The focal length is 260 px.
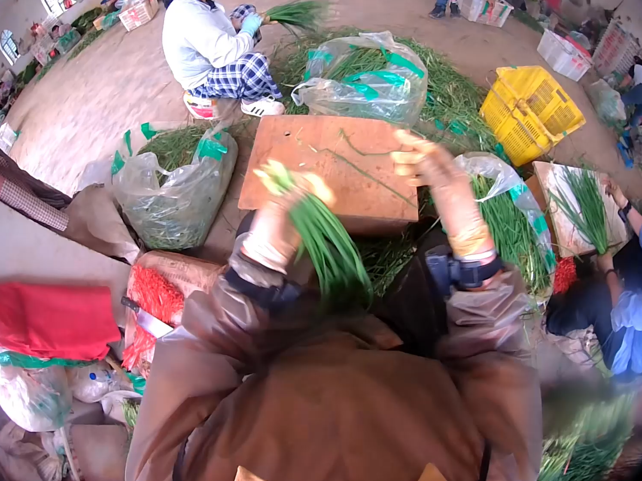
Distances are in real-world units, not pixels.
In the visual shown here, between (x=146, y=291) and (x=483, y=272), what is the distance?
91.8 cm

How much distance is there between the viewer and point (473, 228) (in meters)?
0.281

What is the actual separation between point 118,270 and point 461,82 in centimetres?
209.7

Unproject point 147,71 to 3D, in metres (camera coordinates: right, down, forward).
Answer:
(-1.302, -1.257, 1.352)

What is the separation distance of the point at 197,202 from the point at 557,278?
1402mm

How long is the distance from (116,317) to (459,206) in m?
1.094

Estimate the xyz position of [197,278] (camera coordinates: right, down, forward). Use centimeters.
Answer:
(-40.1, 12.6, 79.0)

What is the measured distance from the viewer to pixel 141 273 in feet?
2.507

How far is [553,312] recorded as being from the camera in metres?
0.726

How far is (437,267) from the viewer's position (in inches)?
13.31

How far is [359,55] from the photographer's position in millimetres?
993

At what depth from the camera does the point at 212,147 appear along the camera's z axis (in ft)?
2.853

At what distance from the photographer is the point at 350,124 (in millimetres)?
819

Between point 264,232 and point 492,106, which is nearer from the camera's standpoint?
point 264,232

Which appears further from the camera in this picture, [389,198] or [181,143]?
[181,143]

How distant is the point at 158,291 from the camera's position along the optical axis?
2.385ft

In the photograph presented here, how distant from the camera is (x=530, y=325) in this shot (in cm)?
86.1

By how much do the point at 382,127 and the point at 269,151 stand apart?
0.388m

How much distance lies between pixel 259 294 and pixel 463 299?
272 millimetres

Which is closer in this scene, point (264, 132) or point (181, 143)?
point (264, 132)

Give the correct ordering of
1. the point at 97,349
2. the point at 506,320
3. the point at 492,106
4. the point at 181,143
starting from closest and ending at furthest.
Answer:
the point at 506,320 → the point at 97,349 → the point at 181,143 → the point at 492,106

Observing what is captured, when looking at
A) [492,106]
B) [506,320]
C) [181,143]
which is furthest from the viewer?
[492,106]

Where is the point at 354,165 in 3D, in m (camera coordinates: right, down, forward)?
(0.101, -0.227, 0.771)
